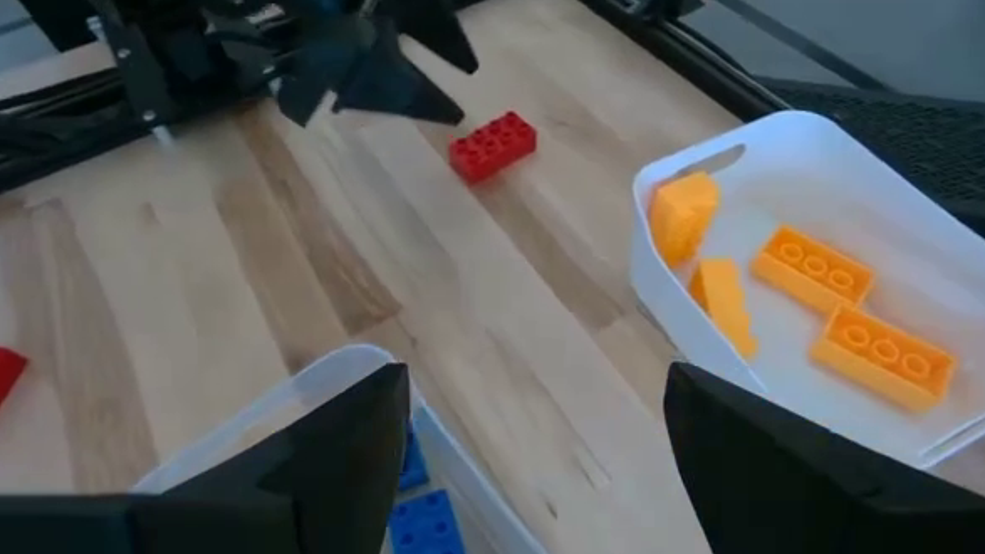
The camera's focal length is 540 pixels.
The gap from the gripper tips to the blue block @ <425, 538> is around 181 millimetres.
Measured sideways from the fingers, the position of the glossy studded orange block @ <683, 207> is 103 millimetres to the right.
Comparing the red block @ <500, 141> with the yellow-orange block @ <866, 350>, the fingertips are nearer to the yellow-orange block.
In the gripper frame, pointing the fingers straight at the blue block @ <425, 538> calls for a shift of 40 millimetres to the left and 143 millimetres down.
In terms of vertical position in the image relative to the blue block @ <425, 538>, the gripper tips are further up.
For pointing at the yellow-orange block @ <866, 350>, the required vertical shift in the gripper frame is down.
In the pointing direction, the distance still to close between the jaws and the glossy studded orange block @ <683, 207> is 216 millimetres.
